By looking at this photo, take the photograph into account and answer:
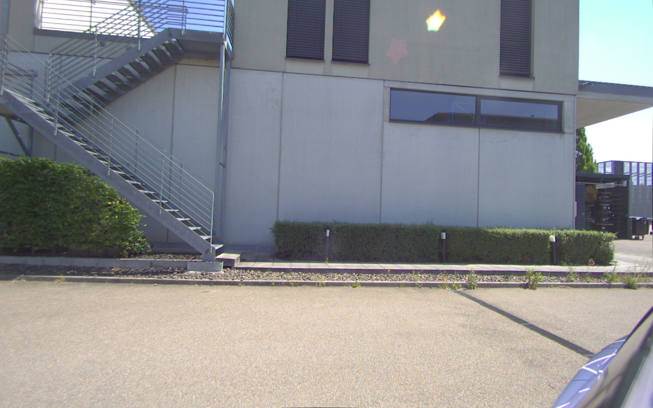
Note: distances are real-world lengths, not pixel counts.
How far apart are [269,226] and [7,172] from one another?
5.47 meters

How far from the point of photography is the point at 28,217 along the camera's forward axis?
21.1ft

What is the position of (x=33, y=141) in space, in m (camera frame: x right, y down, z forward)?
(-7.31, -1.44, 8.55)

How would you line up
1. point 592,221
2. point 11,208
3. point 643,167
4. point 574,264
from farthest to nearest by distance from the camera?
point 643,167
point 592,221
point 574,264
point 11,208

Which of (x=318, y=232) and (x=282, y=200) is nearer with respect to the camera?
(x=318, y=232)

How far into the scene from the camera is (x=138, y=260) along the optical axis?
21.9ft

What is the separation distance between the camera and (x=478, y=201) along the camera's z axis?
977cm

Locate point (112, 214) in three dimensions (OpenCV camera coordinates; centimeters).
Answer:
(-438, 29, 704)

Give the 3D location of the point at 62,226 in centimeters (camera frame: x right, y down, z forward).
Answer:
(-501, 49, 651)

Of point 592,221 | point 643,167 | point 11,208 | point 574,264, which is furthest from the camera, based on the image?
point 643,167

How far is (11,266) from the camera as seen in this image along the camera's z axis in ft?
20.8

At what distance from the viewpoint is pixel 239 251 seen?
8718 millimetres

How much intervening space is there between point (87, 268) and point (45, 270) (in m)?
0.66

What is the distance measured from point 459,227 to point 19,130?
37.4 feet

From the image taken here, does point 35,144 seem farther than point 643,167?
No

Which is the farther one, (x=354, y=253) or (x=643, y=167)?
(x=643, y=167)

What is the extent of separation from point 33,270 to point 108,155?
8.79 ft

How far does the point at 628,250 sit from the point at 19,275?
1805cm

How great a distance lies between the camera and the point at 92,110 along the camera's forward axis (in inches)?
302

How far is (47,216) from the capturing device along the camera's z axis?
21.3 ft

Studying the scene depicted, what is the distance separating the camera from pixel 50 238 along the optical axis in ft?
21.7

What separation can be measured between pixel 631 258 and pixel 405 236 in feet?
23.5

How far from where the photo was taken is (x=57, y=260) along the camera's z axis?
6553mm
